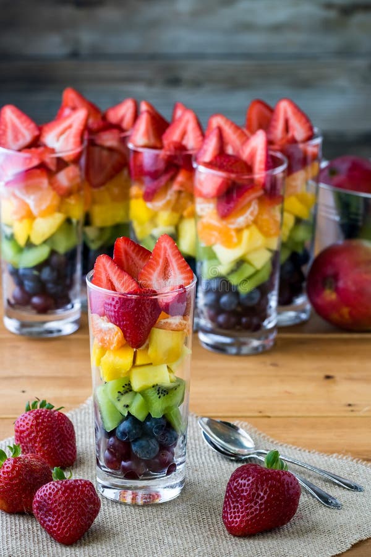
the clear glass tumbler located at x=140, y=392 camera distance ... 744 mm
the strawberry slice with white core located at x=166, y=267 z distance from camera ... 748 mm
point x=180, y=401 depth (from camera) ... 766 mm
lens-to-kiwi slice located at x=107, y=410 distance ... 756 mm
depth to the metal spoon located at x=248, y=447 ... 835 mm
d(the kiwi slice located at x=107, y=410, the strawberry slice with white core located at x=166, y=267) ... 93 mm
